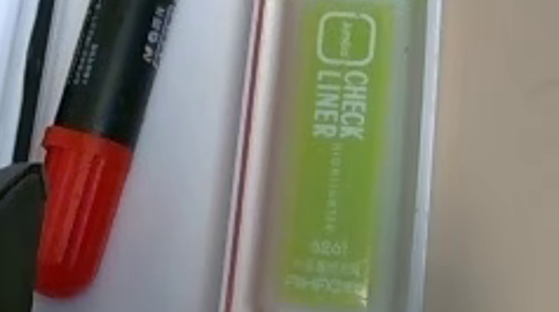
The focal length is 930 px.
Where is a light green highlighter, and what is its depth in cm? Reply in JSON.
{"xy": [327, 280], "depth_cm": 18.6}
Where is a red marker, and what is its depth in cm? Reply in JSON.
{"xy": [92, 134], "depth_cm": 18.7}
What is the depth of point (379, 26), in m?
0.201
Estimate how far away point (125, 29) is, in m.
0.190
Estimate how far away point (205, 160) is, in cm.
19.6
